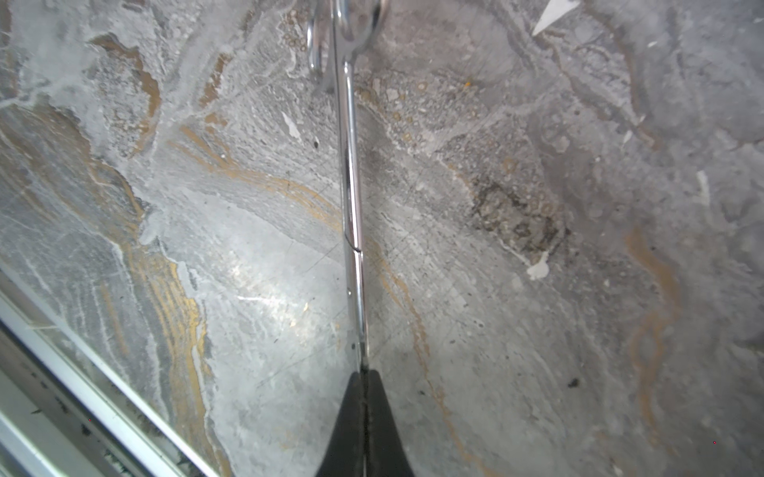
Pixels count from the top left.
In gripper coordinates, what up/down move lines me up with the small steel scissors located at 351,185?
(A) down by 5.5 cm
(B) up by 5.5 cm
B
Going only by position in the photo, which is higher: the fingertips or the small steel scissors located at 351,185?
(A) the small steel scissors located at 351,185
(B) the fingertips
A
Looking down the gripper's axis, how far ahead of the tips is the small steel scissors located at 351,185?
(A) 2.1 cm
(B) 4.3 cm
B
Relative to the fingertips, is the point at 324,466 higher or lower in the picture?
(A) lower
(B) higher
A
